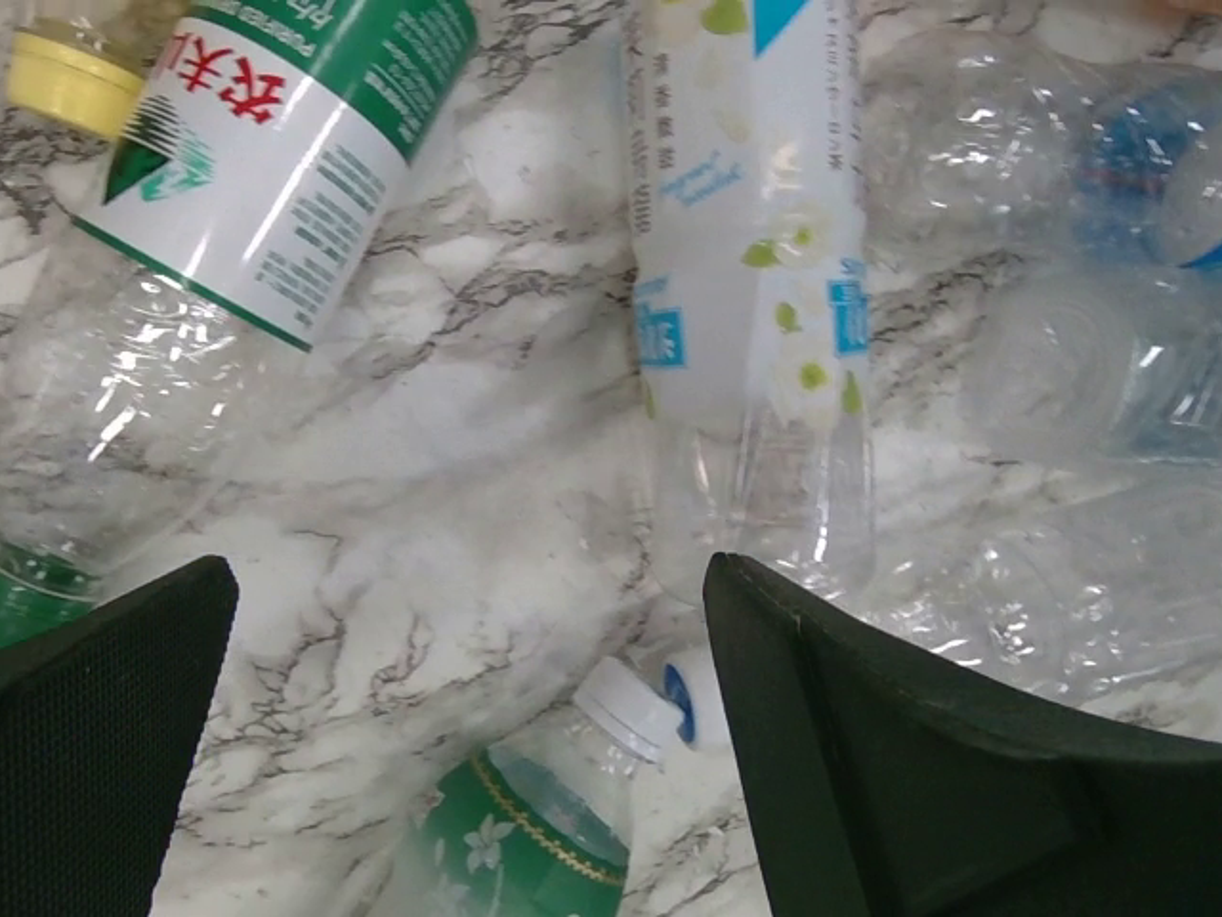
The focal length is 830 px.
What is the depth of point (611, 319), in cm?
26.6
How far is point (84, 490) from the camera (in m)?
0.240
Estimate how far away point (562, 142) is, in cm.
25.5
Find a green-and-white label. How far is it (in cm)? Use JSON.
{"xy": [294, 94], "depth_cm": 17.9}
